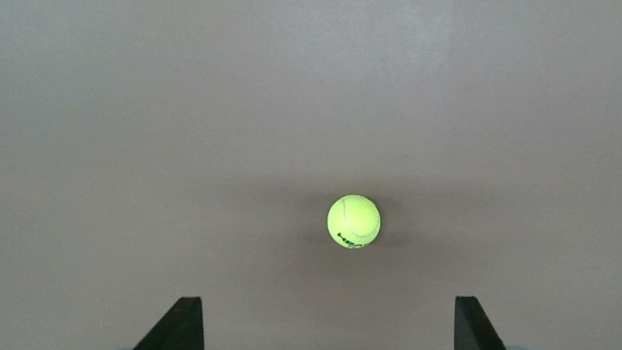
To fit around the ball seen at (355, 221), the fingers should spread 2.6 in.
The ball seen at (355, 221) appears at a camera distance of 19.8 in.
